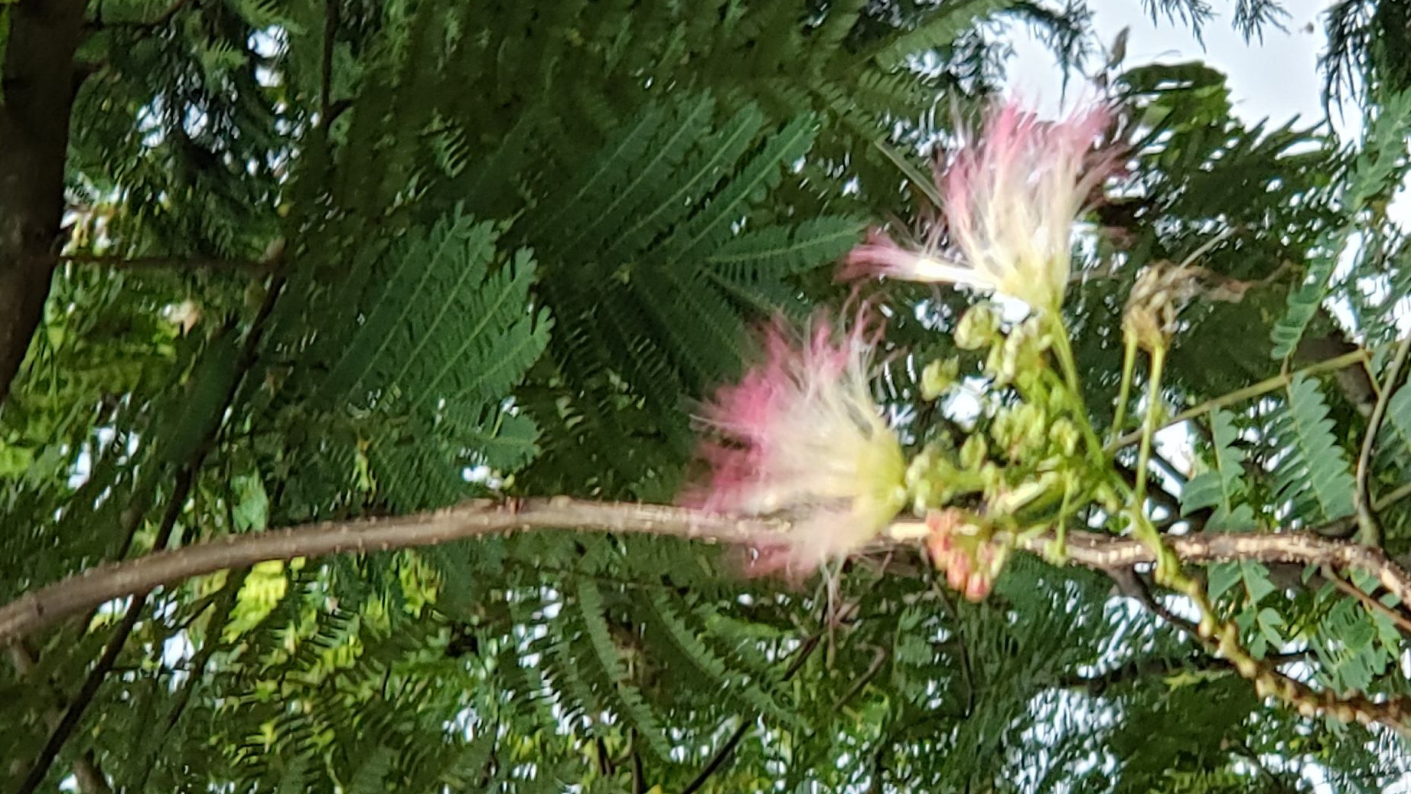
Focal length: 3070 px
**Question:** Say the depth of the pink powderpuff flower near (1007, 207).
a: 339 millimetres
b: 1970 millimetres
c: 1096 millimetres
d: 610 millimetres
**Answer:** d

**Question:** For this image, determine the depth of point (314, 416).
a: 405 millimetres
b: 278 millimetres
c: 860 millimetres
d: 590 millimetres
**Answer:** c

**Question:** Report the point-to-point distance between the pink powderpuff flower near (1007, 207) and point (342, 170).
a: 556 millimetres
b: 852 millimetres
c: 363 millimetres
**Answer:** c

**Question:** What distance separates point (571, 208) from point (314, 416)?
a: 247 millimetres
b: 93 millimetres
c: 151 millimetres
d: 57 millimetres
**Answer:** b

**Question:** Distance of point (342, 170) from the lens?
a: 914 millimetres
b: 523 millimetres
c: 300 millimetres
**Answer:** a

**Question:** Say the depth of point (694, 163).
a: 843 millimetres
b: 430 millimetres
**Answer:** a

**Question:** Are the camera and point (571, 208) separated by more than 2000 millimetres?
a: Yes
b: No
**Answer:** b

